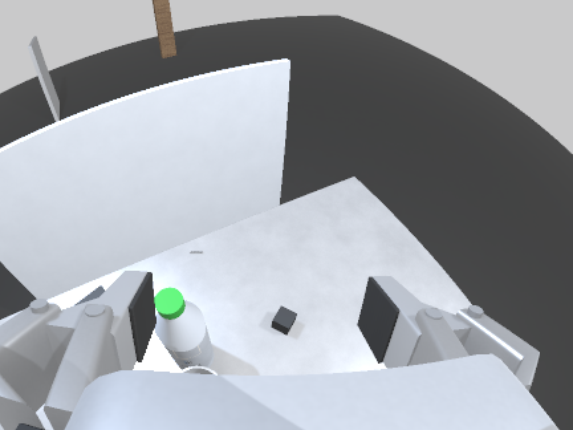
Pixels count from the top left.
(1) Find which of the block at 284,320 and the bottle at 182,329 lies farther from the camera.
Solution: block
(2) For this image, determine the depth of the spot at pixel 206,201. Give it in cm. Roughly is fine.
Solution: 95
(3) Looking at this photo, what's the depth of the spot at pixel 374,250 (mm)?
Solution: 590
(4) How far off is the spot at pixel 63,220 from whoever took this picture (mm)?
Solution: 674
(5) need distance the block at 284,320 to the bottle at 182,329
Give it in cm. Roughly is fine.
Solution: 19
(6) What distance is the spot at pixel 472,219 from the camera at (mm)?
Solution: 1687
